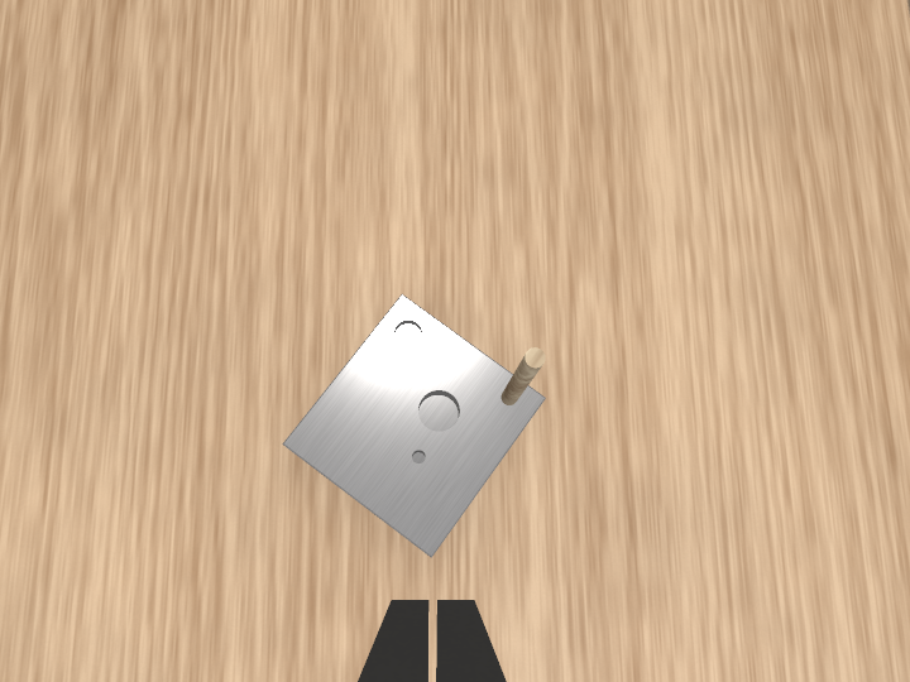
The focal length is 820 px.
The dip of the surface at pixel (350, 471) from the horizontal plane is 0°.
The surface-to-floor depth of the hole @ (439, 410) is 1.0 centimeters.
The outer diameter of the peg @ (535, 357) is 0.6 centimeters.
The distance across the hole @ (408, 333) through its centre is 1.1 centimeters.
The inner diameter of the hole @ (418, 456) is 0.5 centimeters.
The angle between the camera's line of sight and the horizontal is 76°.
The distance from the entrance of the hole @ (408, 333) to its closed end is 0.5 centimeters.
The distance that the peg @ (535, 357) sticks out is 6.6 centimeters.
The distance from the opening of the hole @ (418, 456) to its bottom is 0.7 centimeters.
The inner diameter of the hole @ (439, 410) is 1.5 centimeters.
